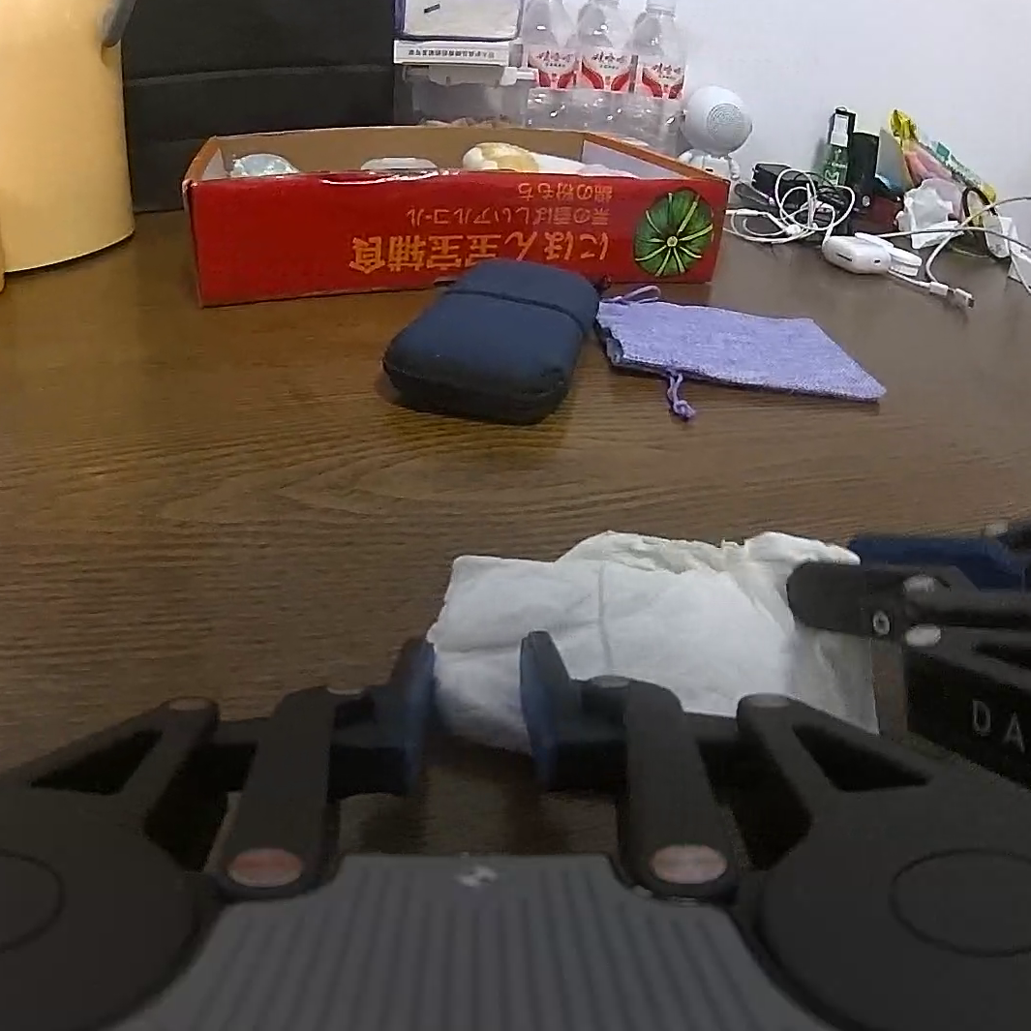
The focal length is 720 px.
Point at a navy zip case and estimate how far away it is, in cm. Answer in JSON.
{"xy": [493, 353], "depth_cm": 26.7}
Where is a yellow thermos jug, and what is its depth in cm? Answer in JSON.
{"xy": [35, 75], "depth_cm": 35.6}
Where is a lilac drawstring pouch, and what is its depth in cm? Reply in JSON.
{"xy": [742, 356], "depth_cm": 33.6}
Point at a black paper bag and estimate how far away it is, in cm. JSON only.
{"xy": [267, 17], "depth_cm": 50.5}
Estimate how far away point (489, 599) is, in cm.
15.9
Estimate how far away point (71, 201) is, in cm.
41.7
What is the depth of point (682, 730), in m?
0.09
